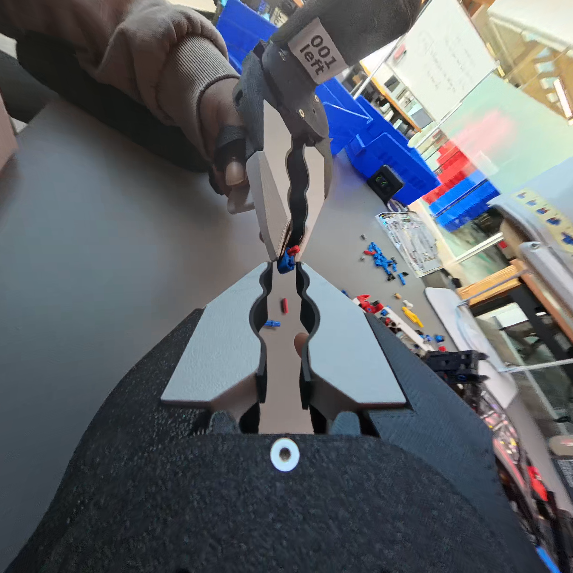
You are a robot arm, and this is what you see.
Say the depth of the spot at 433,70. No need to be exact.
235cm.

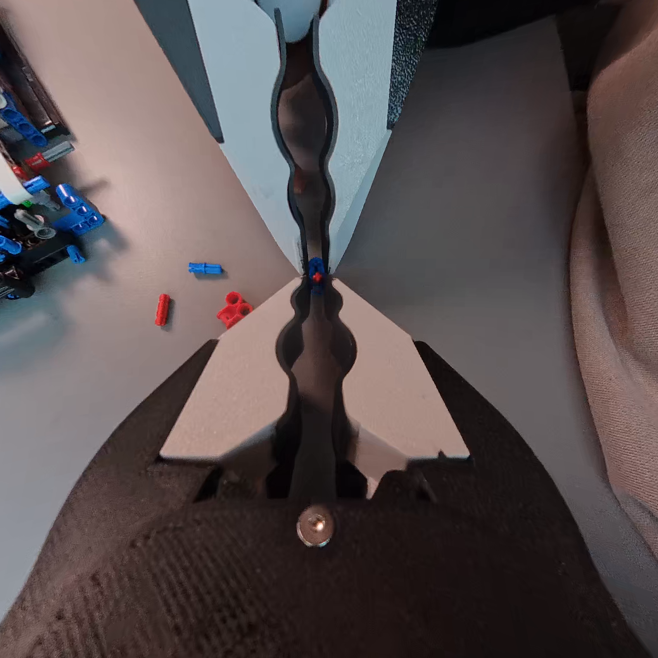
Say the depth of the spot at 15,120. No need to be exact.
15cm.

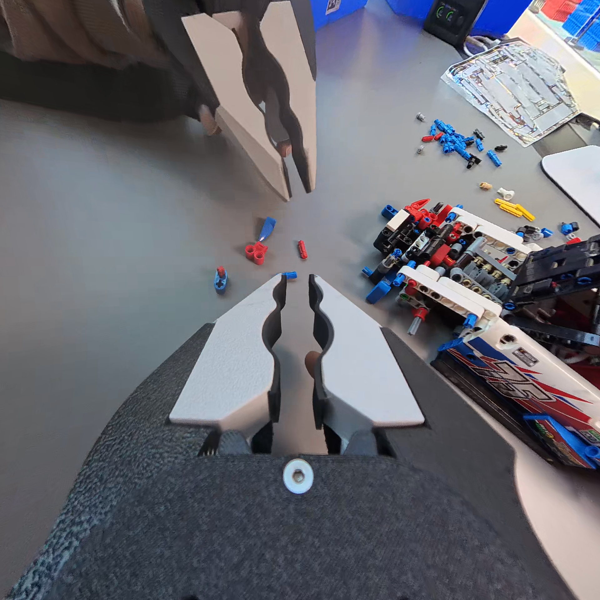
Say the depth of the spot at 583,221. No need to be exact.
29cm.

